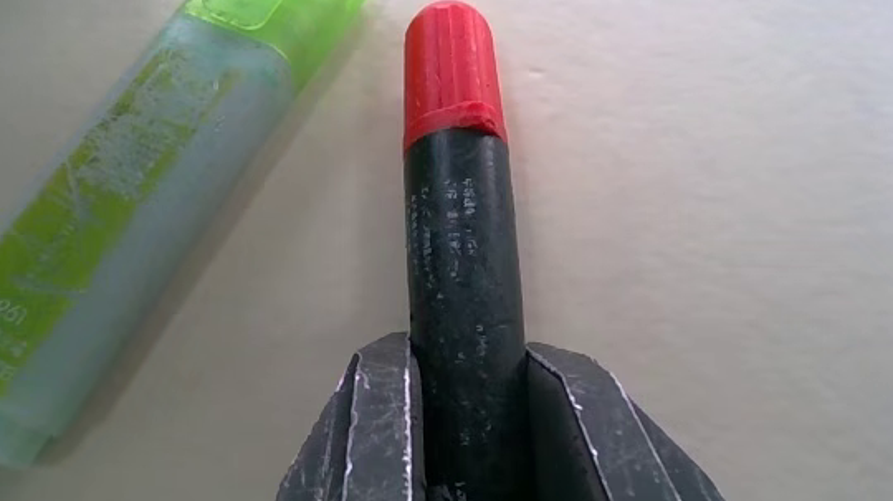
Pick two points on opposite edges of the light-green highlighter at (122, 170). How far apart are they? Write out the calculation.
Actual size ≈ 2.4 cm
Edge pixels: (80, 135), (197, 233)
Apparent size = √((197 − 80)² + (233 − 135)²) = 153 px
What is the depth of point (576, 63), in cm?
13.0
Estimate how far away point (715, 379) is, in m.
0.102
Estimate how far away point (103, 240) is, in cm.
9.8
